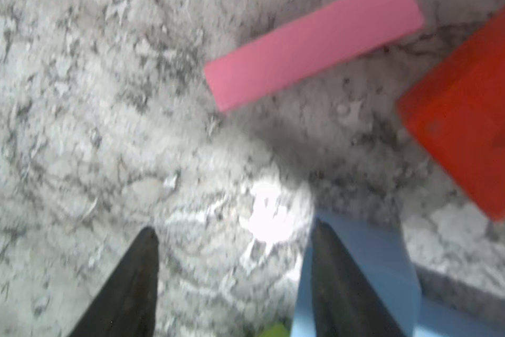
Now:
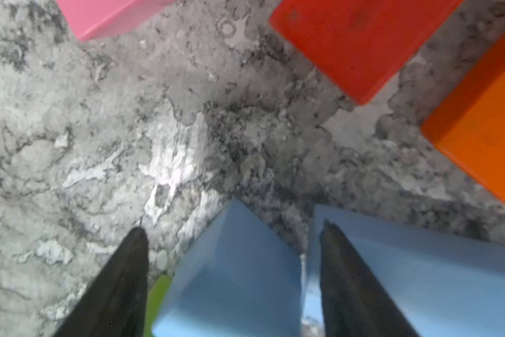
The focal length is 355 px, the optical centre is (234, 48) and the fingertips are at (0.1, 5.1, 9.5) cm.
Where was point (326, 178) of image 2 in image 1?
[428, 268]
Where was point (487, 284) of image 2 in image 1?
out of view
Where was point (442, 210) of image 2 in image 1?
out of view
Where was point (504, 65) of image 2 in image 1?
out of view
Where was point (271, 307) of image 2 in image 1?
out of view
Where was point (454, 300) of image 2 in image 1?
out of view
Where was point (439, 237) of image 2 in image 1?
out of view
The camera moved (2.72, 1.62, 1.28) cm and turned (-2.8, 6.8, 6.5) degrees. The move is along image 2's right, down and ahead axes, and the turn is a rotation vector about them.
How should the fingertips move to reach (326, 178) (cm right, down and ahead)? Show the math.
Match in image 1: (428, 268)
Lens distortion: small
With the camera's turn undone = (428, 268) rotated by (2.8, -6.8, -6.5) degrees = (393, 214)
Shift in x = 393 - 326 = 67 px
Pixels from centre = 393 - 234 = 159 px
Depth = (focal length × move right - pixels from centre × move ahead) / shift = (355 × 2.72 - 159 × 1.28) / 67 = (965.6 - 203.52) / 67 = 762.08 / 67 = 11.4 cm
Right of the camera ≈ 3.0 cm
Down from the camera ≈ 3.9 cm
From the fingertips = (right, down, depth) - fingertips = (3.0, 3.9, 11.4) - (0.1, 5.1, 9.5) = (2.9, -1.2, 1.9) cm
Is that point where the fingertips would close? no
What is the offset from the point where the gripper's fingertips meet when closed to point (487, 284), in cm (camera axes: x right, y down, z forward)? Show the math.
Match in image 1: out of view, so can't triangulate
Estimated depth ≈ 9.8 cm
Right of the camera ≈ 7.0 cm
Down from the camera ≈ 6.1 cm
From the fingertips = (right, down, depth) - fingertips = (7.0, 6.1, 9.8) - (0.1, 5.1, 9.5) = (6.9, 1.0, 0.3) cm
Is that point where the fingertips would close? no
